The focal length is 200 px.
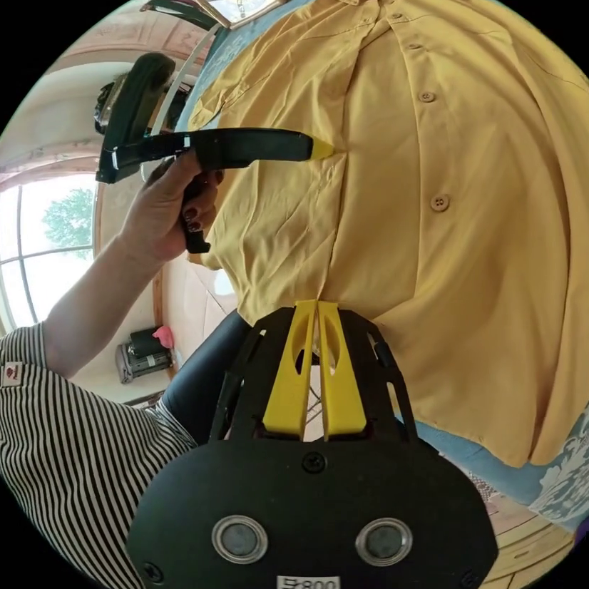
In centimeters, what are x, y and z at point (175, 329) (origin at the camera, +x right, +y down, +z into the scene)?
(-159.3, 44.3, 239.5)

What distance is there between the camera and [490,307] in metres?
0.093

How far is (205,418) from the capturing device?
25.8 cm

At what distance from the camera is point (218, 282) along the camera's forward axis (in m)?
1.464

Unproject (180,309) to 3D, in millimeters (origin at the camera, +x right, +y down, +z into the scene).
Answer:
(-1366, 164, 2174)

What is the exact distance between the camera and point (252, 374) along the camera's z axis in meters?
0.075

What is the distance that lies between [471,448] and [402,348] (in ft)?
0.377

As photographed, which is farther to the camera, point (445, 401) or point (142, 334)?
point (142, 334)

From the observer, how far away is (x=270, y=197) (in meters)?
0.222

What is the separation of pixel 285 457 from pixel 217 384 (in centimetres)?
25.3

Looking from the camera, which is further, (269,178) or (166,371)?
(166,371)

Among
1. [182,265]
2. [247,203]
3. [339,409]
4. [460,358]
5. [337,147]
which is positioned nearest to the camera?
[339,409]

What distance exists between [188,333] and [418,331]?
2.332 metres

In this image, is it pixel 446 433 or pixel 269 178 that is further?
pixel 269 178

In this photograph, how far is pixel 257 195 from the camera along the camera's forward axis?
0.776ft

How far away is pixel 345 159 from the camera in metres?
0.159

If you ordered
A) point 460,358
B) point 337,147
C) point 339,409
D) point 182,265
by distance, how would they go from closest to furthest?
1. point 339,409
2. point 460,358
3. point 337,147
4. point 182,265

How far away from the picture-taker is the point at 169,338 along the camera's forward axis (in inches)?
97.11

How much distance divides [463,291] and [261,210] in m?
0.224

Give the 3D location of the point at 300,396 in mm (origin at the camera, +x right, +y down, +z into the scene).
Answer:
(2, 37, 66)

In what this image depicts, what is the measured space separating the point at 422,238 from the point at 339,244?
0.068 m

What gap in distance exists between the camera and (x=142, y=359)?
244.0 centimetres

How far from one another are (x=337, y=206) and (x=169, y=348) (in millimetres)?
3101
